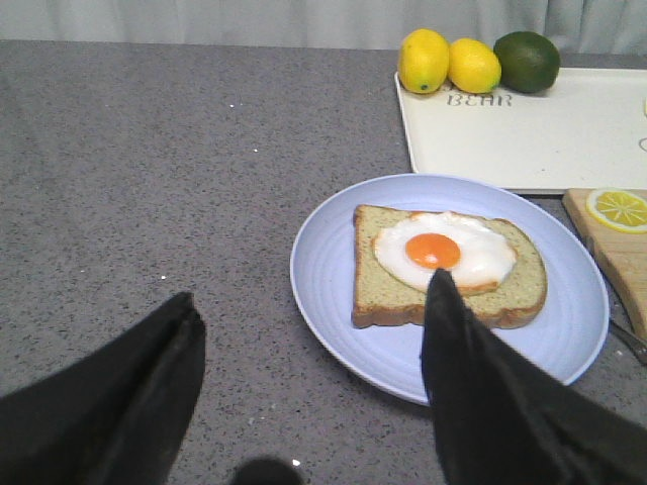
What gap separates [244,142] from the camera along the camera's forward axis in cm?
54.6

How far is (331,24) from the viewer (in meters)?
0.724

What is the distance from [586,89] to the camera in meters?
0.645

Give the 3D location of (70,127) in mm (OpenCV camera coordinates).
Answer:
(-287, -104, 564)

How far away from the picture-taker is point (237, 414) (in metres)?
0.311

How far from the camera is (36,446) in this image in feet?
0.198

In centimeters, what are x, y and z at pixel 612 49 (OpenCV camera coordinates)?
(42.8, -25.5, 74.4)

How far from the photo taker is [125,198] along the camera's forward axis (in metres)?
0.470

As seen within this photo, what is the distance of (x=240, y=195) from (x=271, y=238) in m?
0.070

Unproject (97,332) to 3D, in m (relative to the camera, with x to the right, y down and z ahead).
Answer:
(-0.161, 0.080, 0.355)

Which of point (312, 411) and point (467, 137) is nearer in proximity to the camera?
point (312, 411)

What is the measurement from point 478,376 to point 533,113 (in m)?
0.578

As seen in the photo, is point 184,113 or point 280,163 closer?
point 280,163

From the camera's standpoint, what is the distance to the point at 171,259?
0.410 m

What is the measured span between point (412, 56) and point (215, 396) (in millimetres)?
453

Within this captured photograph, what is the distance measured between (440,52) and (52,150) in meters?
0.451

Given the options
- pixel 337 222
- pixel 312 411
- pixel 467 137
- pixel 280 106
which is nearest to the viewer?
pixel 312 411

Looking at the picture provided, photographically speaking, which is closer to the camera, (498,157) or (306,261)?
(306,261)

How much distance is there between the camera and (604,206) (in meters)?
0.439

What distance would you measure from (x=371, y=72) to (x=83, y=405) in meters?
0.664

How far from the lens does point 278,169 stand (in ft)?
1.672

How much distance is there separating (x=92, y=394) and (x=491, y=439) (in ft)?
0.209

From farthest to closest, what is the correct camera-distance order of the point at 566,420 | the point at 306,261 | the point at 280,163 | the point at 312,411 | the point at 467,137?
the point at 467,137 → the point at 280,163 → the point at 306,261 → the point at 312,411 → the point at 566,420
